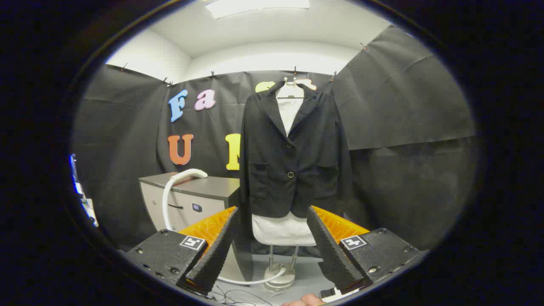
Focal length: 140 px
Along the camera's viewing axis, the black jacket at (293, 162) is fifty-five centimetres out.
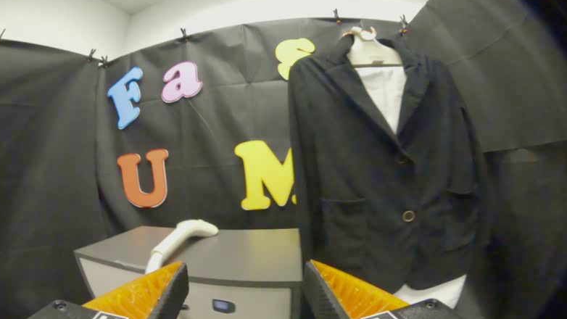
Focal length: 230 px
Along the camera's viewing axis, the grey cabinet at (244, 257) is forty-four centimetres out.
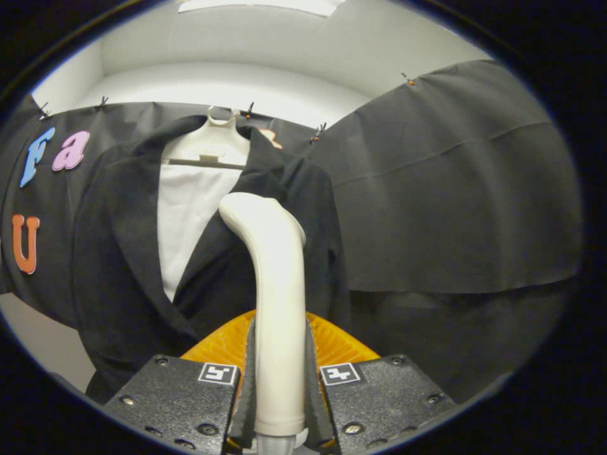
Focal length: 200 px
Along the camera's viewing axis, the dark jacket at (121, 253) is fifteen centimetres out.
